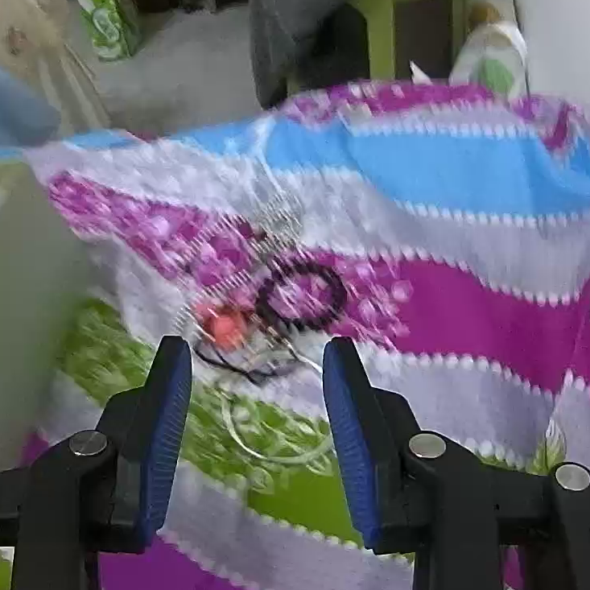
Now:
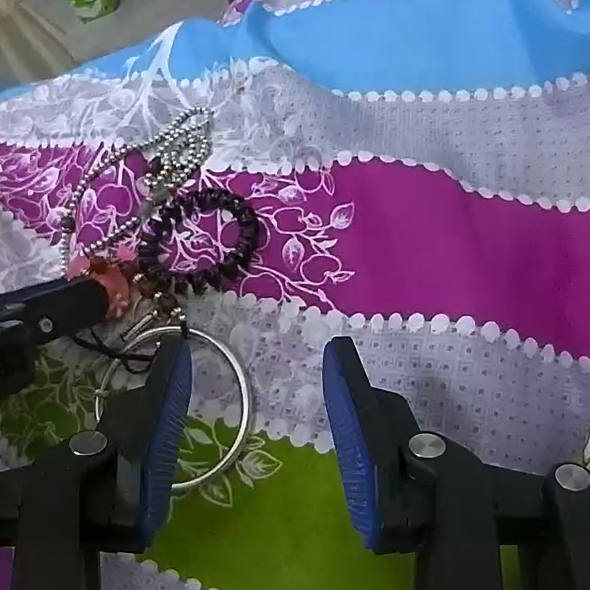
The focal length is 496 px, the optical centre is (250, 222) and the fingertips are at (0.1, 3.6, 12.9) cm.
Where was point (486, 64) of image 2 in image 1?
[502, 199]
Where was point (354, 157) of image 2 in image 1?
[415, 254]
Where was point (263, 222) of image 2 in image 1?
[346, 288]
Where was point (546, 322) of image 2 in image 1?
[526, 368]
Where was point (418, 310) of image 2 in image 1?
[452, 353]
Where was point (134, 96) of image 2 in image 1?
[237, 175]
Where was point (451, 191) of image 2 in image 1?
[474, 283]
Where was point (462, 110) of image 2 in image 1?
[482, 228]
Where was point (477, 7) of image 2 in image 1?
[501, 158]
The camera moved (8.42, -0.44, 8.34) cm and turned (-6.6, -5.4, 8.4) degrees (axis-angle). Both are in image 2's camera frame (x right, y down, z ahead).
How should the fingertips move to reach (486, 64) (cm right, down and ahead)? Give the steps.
Match in image 1: (502, 199)
Lens distortion: too large to triangulate
Depth ≈ 19.9 cm
Right of the camera ≈ 10.8 cm
Down from the camera ≈ -7.2 cm
From the fingertips = (right, down, depth) − fingertips = (10.8, -7.2, 19.9) − (0.1, 3.6, 12.9) = (10.7, -10.8, 7.0) cm
Would the fingertips close on that exact spot? no
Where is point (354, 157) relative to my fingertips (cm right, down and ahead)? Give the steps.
Match in image 1: (415, 254)
Lens distortion: too large to triangulate
Depth ≈ 19.4 cm
Right of the camera = (x − centre x) × depth ÷ focal length = (354 − 250) × 19.4 ÷ 496 = 4.1 cm
Down from the camera = (y − centre y) × depth ÷ focal length = (157 − 222) × 19.4 ÷ 496 = -2.5 cm
From the fingertips = (right, down, depth) − fingertips = (4.1, -2.5, 19.4) − (0.1, 3.6, 12.9) = (4.0, -6.1, 6.5) cm
Would the fingertips close on that exact spot? no
